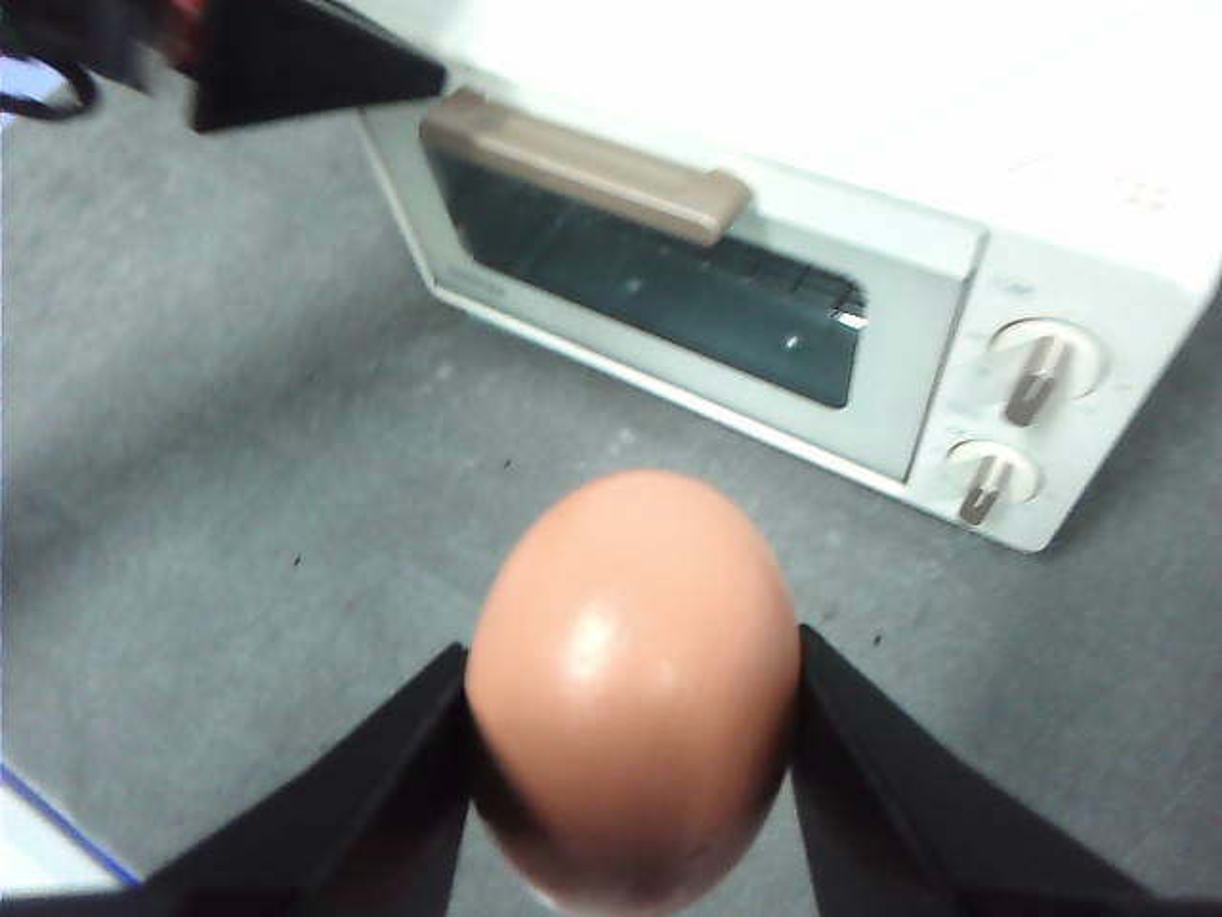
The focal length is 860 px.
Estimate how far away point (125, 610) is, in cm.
45.2
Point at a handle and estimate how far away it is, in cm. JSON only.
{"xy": [694, 205], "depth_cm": 30.0}
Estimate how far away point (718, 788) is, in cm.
9.2
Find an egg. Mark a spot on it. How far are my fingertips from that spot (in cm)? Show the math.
Where the fingertips would meet: at (633, 662), depth: about 12.3 cm
Egg: at (634, 663), depth: about 9.1 cm
Forward = object depth - fingertip depth = 9.1 - 12.3 = -3.2 cm
Right of the fingertips: about 0.0 cm
Down from the fingertips: about -0.8 cm
Straight-line distance = sqrt(forward^2 + right^2 + down^2) = sqrt((-3.2)^2 + 0.0^2 + (-0.8)^2) = 3.3 cm
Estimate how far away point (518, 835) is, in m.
0.097
